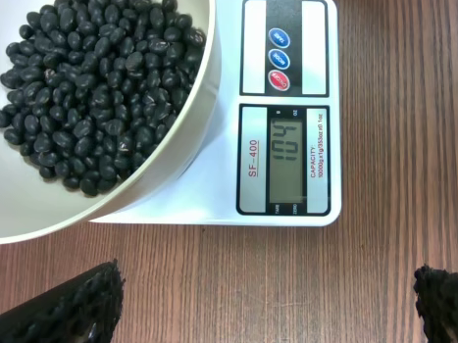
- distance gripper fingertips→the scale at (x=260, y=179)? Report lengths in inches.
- Close to 4 inches.
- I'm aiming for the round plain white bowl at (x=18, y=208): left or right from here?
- Pretty sure it's left.
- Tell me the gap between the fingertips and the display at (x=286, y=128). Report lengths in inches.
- Something like 5 inches.
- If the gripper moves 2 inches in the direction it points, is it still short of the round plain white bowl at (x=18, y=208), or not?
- yes
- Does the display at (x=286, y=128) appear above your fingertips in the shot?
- Yes.
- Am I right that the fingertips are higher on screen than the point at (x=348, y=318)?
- Yes.
